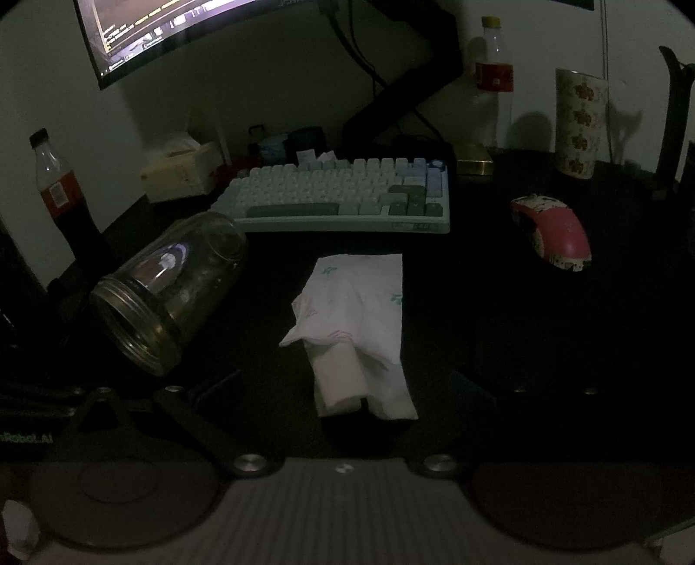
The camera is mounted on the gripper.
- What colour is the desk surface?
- The desk surface is black.
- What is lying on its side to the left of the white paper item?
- An open clear jar is lying on its side there.
- In this picture, how far from the camera is the dark bench located at 521,330?
- The dark bench located at 521,330 has a depth from the camera of 0.217 meters.
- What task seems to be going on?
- A gripper seems to be reaching toward a white paper or tissue item on a desk.
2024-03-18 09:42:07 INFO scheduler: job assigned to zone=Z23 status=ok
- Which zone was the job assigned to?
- The job was assigned to zone Z23.
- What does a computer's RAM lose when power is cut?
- Its stored data
- The dark bench located at 521,330 is how far from the surface at 175,461?
- The actual distance between the surface at 175,461 and the dark bench located at 521,330 is close to 0.235 meters.
